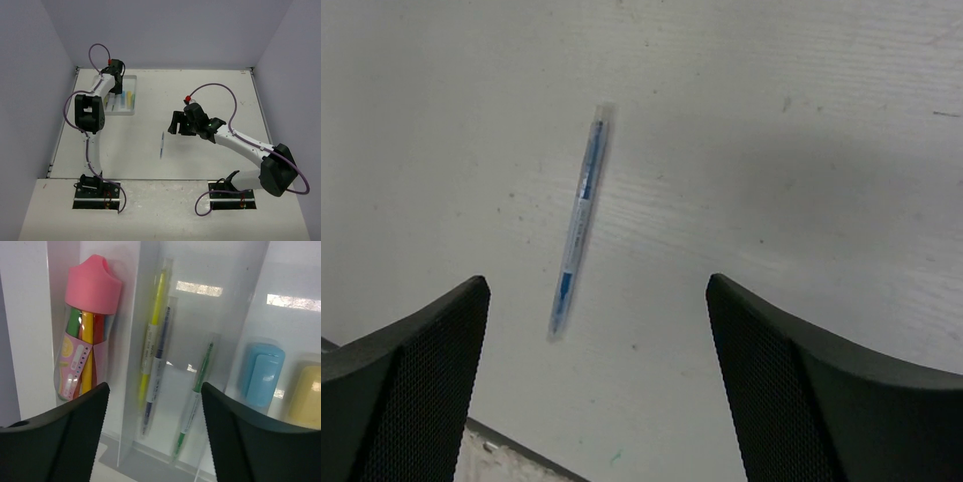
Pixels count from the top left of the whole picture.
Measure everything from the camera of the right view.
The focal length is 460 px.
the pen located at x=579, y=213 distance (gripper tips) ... 0.12 m
